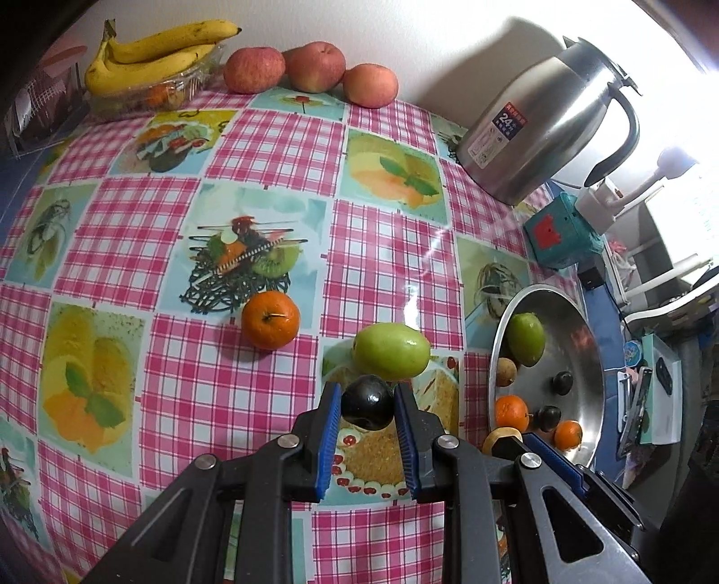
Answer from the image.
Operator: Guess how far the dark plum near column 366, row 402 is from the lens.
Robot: In this image, the depth of the dark plum near column 366, row 402 is roughly 0.120 meters.
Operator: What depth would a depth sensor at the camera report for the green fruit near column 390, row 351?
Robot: The green fruit near column 390, row 351 has a depth from the camera of 0.167 meters.
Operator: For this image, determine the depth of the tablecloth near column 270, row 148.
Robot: The tablecloth near column 270, row 148 has a depth from the camera of 0.221 meters.
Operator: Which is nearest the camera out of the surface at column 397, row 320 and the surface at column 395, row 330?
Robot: Between the surface at column 397, row 320 and the surface at column 395, row 330, the lens is nearest to the surface at column 395, row 330.
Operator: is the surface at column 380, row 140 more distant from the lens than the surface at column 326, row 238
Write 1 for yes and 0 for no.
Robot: 1
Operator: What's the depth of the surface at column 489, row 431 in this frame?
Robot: Measured from the camera, the surface at column 489, row 431 is 0.177 meters away.
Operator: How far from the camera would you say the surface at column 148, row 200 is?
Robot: From the look of it, the surface at column 148, row 200 is 0.170 meters from the camera.
